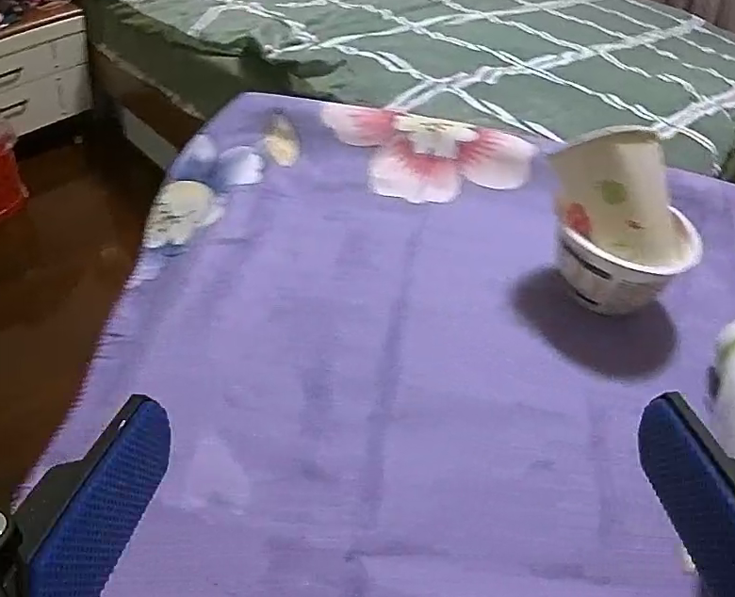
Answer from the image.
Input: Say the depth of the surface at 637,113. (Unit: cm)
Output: 96.1 cm
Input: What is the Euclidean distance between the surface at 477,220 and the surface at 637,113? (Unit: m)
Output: 0.777 m
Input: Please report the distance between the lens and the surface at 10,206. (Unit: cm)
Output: 145.8 cm
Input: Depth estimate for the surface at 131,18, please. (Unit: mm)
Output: 1349 mm
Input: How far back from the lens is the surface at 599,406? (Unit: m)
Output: 0.275 m
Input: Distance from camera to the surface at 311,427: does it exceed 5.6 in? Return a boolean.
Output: True
